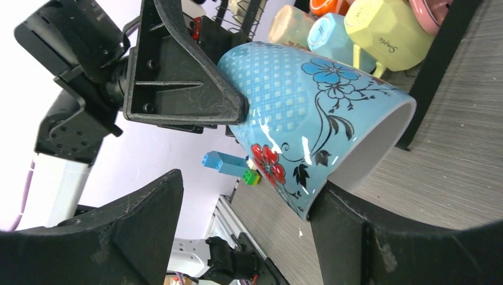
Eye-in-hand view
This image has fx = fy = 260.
### If the yellow cup at (385, 31) and the light blue cup at (325, 124) were towed in a line straight toward the camera, would the light blue cup at (325, 124) be in front?
yes

### Cutting a taut straight cable from the camera to each object, which object, the yellow cup at (385, 31) or the light blue cup at (325, 124), gets the longer cable?
the yellow cup

### Does the yellow cup at (385, 31) come after or before the image centre in a left-to-right scan?
after

### If this photo were rotated 180 degrees, would the yellow cup at (385, 31) end up right of centre?
no

